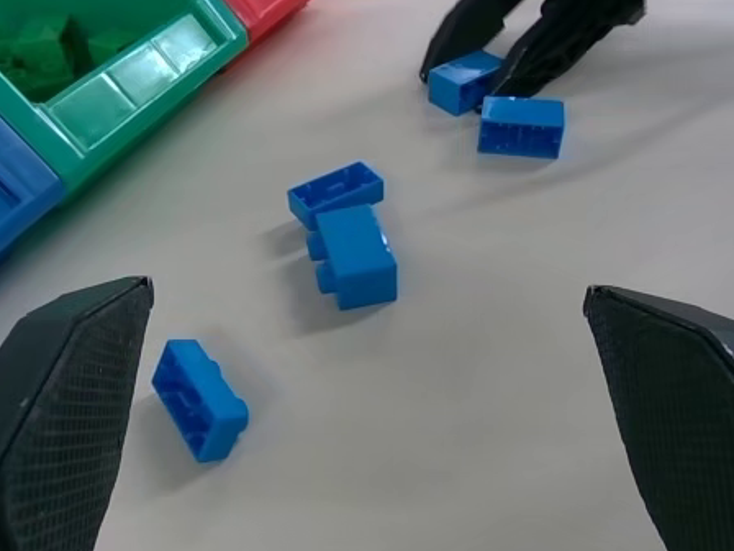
Relative to the camera, point <254, 68> sits at a depth of 321 mm.
The camera depth at point <339, 307> is 199 mm.
Relative to the camera, point <20, 30> sits at a depth of 317 mm.
In this image, the depth of point <536, 212> is roughly 228 mm.
Of the two, point <390, 41> and point <33, 543>, the one nearest the camera is point <33, 543>.
Point <238, 151> lies at roughly 267 mm from the camera.
